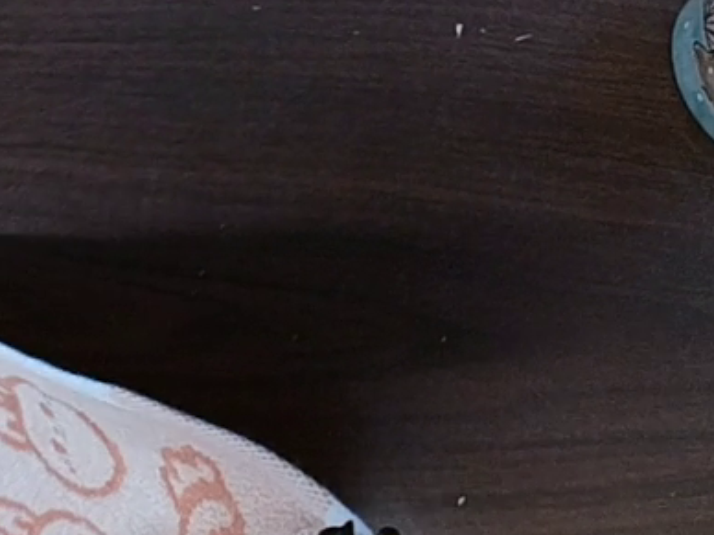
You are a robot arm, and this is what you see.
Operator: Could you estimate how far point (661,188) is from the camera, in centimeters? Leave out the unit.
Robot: 20.5
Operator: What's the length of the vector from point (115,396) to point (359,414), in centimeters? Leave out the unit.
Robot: 7.8
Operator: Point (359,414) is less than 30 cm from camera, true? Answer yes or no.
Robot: Yes.
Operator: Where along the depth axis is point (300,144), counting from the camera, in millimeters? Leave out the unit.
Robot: 201
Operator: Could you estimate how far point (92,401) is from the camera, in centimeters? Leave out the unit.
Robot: 18.4
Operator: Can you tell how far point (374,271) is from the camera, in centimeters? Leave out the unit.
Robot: 19.9
